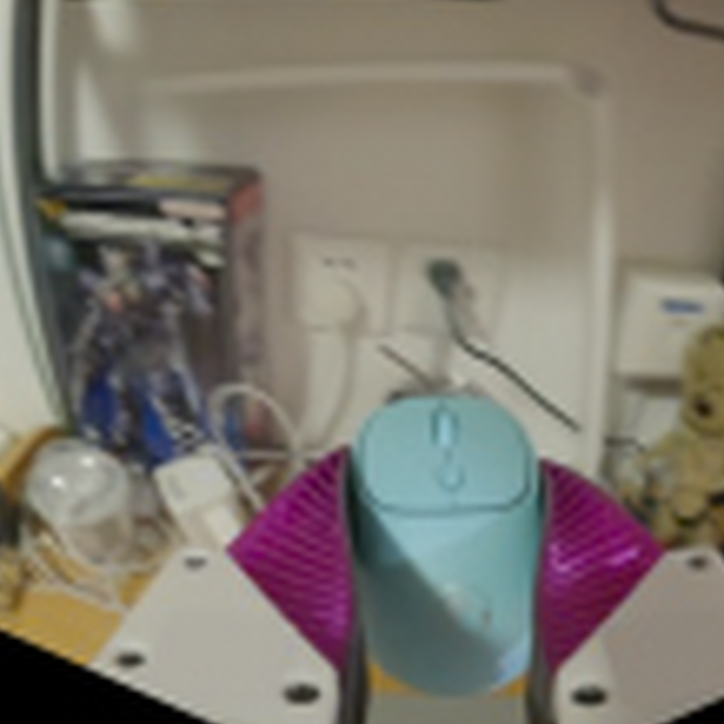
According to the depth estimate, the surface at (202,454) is 527mm from the camera.
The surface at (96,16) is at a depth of 411mm.
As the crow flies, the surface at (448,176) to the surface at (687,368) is 249mm.
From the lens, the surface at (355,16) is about 387mm away.
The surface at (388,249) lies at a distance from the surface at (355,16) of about 194mm.
